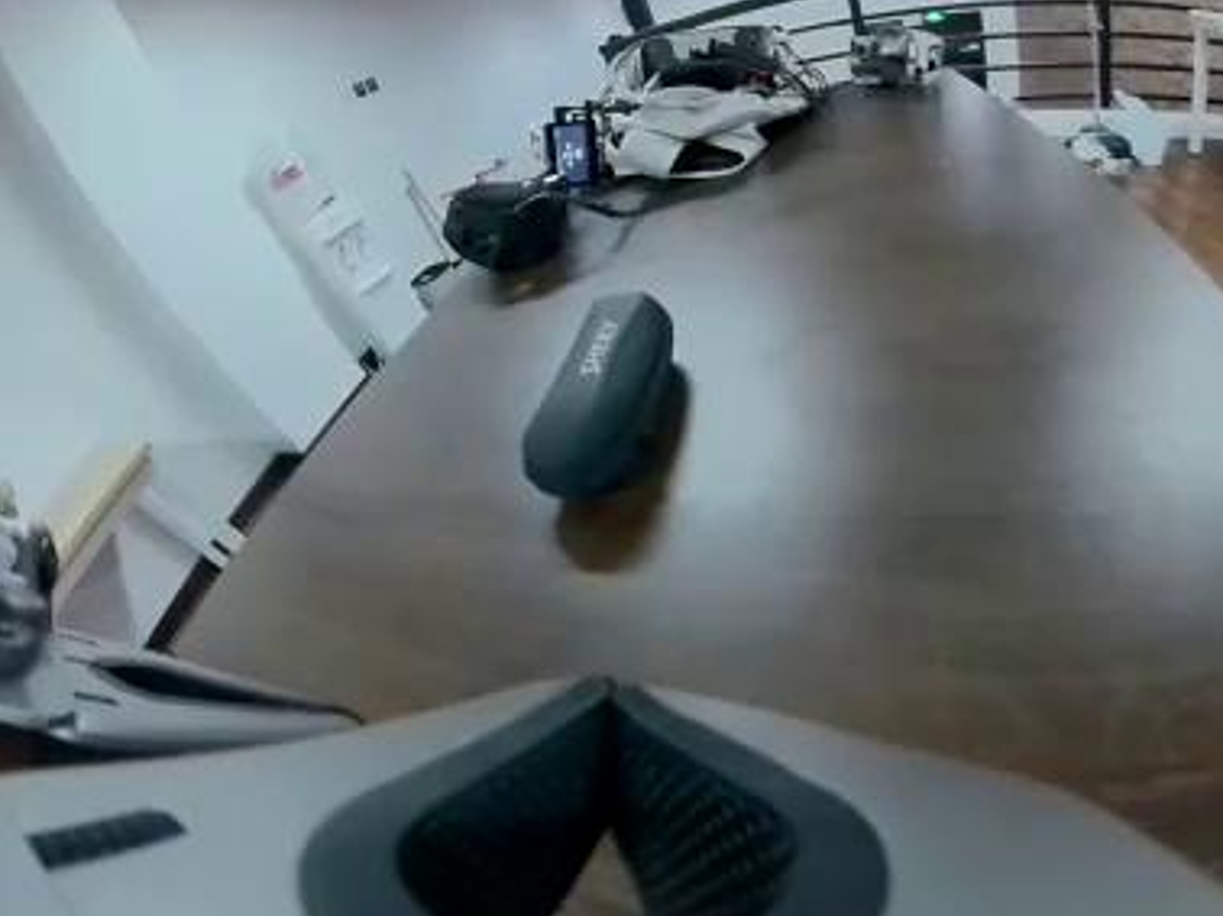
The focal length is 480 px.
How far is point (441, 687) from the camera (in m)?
0.225
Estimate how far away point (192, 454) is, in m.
1.748
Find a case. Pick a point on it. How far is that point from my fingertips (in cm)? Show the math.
Where the fingertips would meet: at (583, 655), depth ≈ 10.7 cm
Case: at (603, 393), depth ≈ 26.2 cm
Ahead = object depth − fingertip depth = 26.2 − 10.7 = 15.5 cm
Right of the fingertips ≈ 0.2 cm
Down from the fingertips ≈ -7.1 cm
Distance = √(ahead² + right² + down²) = √(15.5² + 0.2² + (-7.1)²) = 17.0 cm
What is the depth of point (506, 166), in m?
3.369
